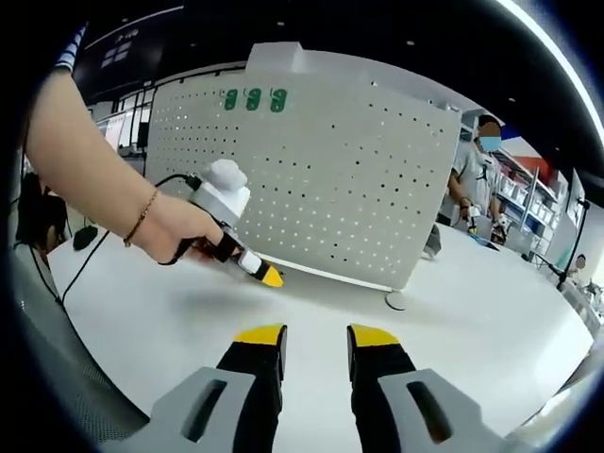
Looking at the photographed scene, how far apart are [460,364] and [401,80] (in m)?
3.109

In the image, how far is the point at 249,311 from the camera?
276 millimetres

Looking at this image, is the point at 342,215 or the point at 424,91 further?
the point at 424,91

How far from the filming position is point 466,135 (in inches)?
73.91

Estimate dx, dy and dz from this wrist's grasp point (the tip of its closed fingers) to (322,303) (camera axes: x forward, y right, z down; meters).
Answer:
(0.201, 0.003, 0.068)

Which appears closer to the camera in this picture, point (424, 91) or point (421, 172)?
point (421, 172)

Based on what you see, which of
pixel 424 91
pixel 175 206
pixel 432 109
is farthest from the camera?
pixel 424 91

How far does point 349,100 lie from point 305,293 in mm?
340

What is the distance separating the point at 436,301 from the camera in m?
0.375

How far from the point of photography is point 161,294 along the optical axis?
0.245 meters

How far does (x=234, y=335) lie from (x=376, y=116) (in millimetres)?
391

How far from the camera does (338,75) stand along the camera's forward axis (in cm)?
215.7

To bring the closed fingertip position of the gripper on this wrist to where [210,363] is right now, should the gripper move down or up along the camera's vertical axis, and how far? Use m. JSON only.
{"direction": "down", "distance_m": 0.105}

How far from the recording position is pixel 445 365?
8.47 inches

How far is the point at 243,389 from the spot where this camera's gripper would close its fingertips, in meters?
0.089

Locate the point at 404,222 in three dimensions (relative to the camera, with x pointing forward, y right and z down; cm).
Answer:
(33.1, 16.1, -1.7)

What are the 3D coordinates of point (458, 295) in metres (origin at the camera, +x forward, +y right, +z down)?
(0.403, 0.377, 0.168)

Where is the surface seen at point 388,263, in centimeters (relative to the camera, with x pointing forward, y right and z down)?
(36.7, 14.5, 6.3)

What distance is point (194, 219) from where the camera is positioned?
0.186 meters

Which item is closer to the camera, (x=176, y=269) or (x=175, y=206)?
(x=175, y=206)

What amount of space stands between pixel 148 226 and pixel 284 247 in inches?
10.64

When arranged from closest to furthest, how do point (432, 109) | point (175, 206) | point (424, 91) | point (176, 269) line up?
point (175, 206) < point (432, 109) < point (176, 269) < point (424, 91)

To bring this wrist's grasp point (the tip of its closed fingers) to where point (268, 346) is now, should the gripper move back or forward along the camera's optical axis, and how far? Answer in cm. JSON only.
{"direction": "back", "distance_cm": 5.1}

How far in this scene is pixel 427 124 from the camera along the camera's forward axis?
0.847 feet

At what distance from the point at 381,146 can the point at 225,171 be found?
9.41 inches

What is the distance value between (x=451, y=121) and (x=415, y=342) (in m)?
0.383

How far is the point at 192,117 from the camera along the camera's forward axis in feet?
1.059
